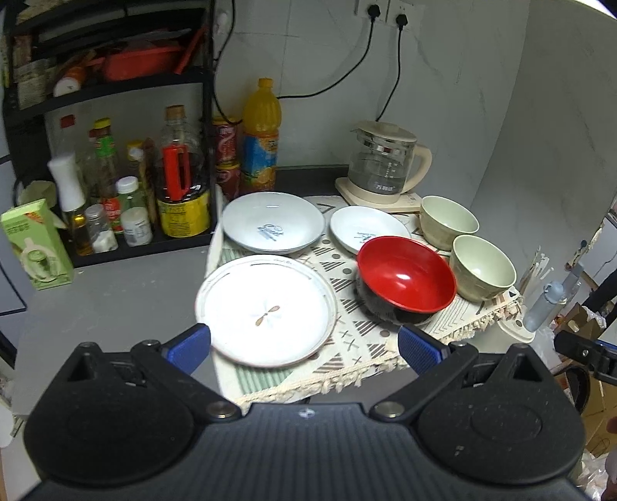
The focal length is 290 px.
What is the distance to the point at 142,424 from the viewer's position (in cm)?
4.8

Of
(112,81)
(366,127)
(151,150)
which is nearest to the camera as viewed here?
(112,81)

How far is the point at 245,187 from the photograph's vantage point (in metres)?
0.645

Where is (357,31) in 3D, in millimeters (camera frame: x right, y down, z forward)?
(126, -556, 538)

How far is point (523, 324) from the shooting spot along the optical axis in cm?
81.3

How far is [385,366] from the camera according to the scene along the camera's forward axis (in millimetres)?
413

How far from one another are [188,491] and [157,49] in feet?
1.631

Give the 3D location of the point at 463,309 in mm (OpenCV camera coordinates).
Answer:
(304, 101, 490)

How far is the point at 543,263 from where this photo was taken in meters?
0.742

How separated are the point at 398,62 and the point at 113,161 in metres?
0.732

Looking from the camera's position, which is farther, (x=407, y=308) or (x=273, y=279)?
(x=273, y=279)

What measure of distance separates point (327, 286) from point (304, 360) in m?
0.126

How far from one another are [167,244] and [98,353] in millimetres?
469

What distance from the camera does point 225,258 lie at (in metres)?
0.511

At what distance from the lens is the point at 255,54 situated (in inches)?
20.11

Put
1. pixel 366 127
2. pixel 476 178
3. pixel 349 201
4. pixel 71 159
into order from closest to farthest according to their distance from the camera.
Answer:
1. pixel 71 159
2. pixel 366 127
3. pixel 349 201
4. pixel 476 178

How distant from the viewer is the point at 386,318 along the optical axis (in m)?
0.415

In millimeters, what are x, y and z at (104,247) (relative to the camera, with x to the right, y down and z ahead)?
(-383, -19, 450)

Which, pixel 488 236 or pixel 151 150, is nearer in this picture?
pixel 151 150

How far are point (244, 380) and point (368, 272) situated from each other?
0.266m

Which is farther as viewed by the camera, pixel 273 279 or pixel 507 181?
pixel 507 181

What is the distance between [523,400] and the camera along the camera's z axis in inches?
2.00

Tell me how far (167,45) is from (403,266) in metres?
0.565
